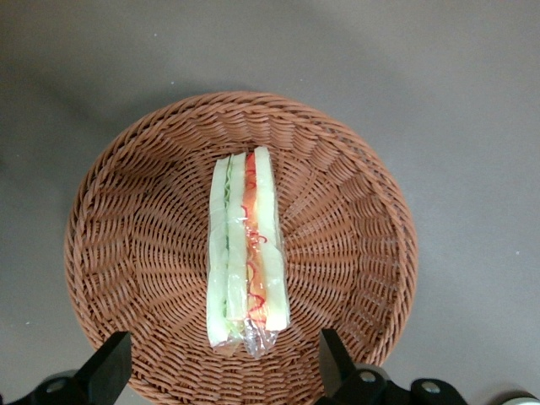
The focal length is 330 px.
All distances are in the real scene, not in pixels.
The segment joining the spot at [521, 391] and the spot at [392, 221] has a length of 27.1 cm.
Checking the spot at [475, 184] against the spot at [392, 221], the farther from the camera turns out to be the spot at [475, 184].
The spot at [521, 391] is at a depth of 35.1 cm.
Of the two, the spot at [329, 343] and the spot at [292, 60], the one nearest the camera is the spot at [329, 343].
